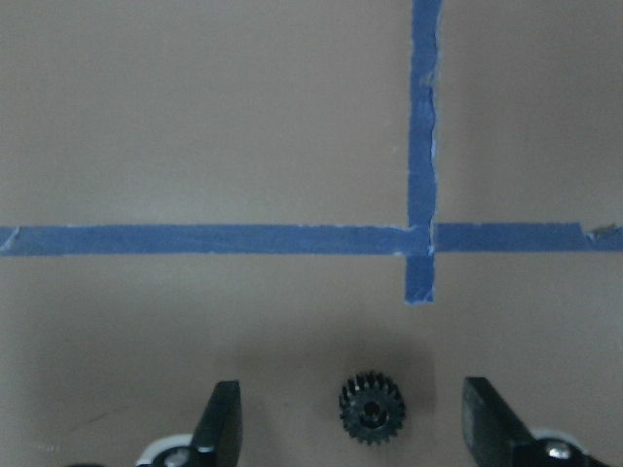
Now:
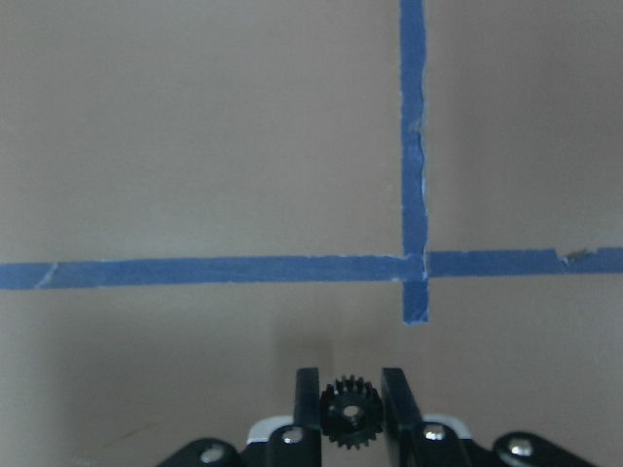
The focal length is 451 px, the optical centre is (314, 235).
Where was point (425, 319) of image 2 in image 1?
[430, 299]
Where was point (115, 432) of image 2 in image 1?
[83, 415]
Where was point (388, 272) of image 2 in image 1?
[390, 245]
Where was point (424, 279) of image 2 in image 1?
[431, 254]
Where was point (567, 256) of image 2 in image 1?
[593, 231]
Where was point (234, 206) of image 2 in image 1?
[217, 167]
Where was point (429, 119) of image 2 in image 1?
[442, 71]
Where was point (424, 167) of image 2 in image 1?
[435, 127]
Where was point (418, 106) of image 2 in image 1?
[429, 56]
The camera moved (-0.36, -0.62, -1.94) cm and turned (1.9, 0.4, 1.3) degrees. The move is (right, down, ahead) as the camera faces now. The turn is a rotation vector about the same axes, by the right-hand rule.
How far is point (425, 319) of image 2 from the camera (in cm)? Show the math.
In image 1: (430, 299)
Lens distortion: small
Without the rotation = (430, 299) rotated by (-1.9, -0.4, -1.3) degrees = (429, 312)
Parallax in y = 312 - 319 = -7 px, too small to triangulate
Depth by eye ~ 17.4 cm
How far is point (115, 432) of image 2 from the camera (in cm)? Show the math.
In image 1: (83, 415)
Lens distortion: small
Without the rotation = (83, 415) rotated by (-1.9, -0.4, -1.3) degrees = (80, 439)
Parallax in x = 80 - 115 = -35 px
Pixels from centre = 80 - 314 = -234 px
Depth = (focal length * move right - pixels from centre * move ahead) / parallax = (451 * (-0.36) - (-234) * (-1.94)) / (-35) = (-162.36 - 453.96) / (-35) = -616.32 / (-35) = 17.6 cm
